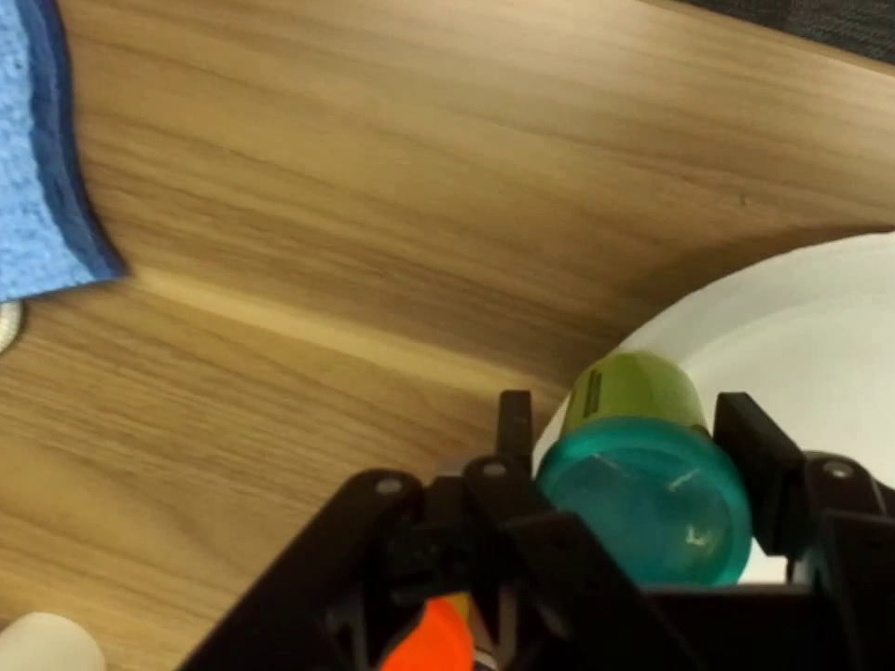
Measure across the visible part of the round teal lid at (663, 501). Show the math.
True span ≈ 4.8 cm
Endpoints: (584, 425), (739, 575)
Apparent span = √((739 − 584)² + (575 − 425)²) = 216 px
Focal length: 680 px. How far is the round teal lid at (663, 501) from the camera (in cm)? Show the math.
Distance = focal length × true span / apparent span = 680 × 4.8 / 216 = 15.1 cm
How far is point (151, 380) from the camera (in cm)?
24.4
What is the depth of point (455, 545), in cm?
11.6
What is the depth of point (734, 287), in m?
0.19
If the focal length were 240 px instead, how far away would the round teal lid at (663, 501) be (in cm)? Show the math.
Distance = focal length × true span / apparent span = 240 × 4.8 / 216 = 5.3 cm
